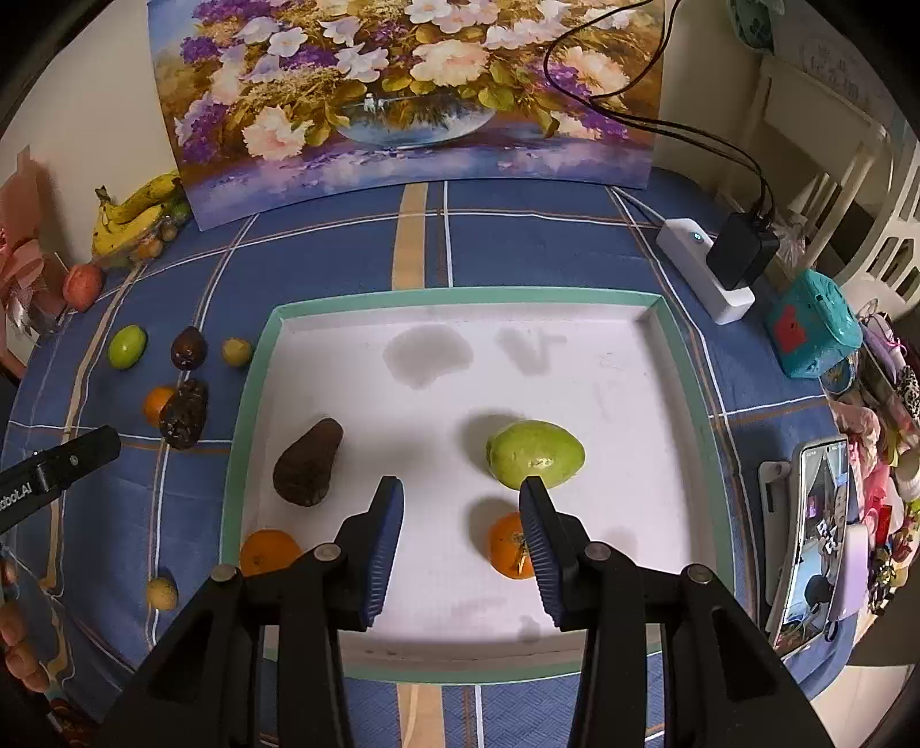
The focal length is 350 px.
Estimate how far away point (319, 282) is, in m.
0.270
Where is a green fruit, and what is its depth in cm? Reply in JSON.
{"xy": [525, 447], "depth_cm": 17.1}
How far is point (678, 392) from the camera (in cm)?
21.0
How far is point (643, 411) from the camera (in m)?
0.215
